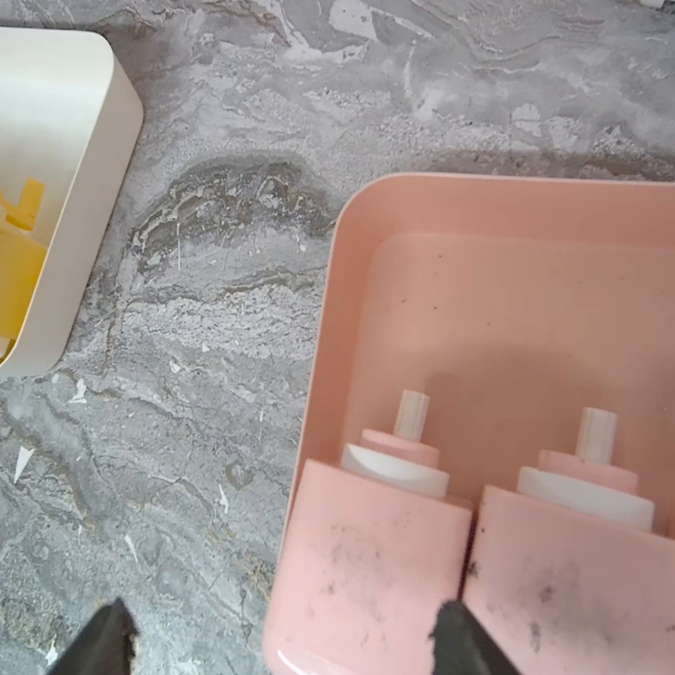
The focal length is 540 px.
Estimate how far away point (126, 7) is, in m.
0.353
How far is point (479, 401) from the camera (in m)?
0.232
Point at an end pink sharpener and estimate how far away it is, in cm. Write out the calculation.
Pixel: (372, 561)
Edges: (284, 540), (460, 576)
Apparent size = √((460 − 284)² + (576 − 540)²) = 180 px
True size ≈ 5.2 cm
Distance = focal length × true size / apparent size = 540 × 5.2 / 180 = 15.6 cm
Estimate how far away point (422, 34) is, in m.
0.279
